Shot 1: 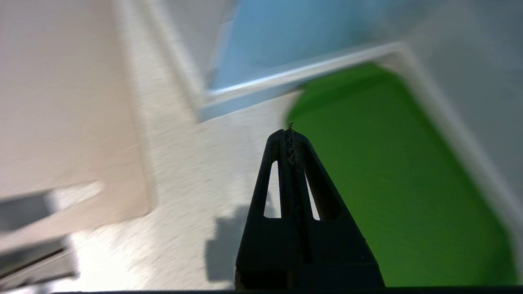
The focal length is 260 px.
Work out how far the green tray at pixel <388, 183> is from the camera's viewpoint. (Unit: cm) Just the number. 41.0
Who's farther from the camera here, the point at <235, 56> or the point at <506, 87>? point at <506, 87>
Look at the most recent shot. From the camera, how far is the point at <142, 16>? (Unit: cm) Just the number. 38.2
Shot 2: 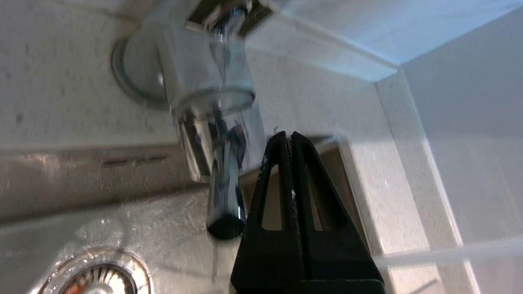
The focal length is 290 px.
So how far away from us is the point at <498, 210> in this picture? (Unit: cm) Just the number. 40.4
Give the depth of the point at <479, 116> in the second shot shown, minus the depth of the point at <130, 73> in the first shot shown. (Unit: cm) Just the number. 6.3
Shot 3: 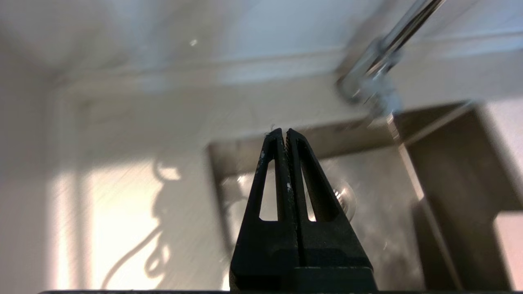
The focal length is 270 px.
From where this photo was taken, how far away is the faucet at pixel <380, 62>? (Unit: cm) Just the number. 37.7
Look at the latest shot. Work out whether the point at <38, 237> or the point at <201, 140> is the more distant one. point at <201, 140>
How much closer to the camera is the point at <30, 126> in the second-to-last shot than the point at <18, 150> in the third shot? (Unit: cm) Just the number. 11.8
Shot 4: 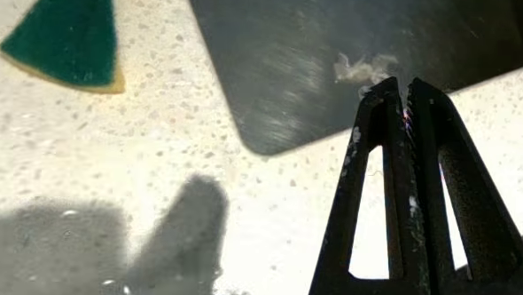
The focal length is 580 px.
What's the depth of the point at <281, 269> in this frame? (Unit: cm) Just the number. 29.4
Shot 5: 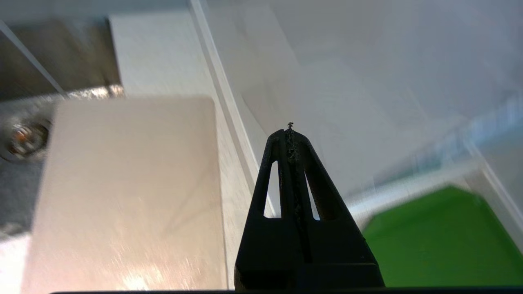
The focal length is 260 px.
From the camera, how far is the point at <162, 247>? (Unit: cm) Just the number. 37.7
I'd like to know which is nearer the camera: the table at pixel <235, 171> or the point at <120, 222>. point at <120, 222>
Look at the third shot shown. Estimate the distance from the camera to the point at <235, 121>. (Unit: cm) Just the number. 41.8
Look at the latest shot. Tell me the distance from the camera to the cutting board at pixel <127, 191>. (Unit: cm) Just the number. 40.1
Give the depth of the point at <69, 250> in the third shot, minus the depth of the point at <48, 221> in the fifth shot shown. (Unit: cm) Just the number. -6.8
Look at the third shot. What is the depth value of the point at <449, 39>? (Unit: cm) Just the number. 50.5
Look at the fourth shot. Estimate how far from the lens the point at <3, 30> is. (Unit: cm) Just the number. 30.9
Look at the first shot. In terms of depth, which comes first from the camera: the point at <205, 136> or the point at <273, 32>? point at <273, 32>
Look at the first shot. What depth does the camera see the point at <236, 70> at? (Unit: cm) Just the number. 31.3
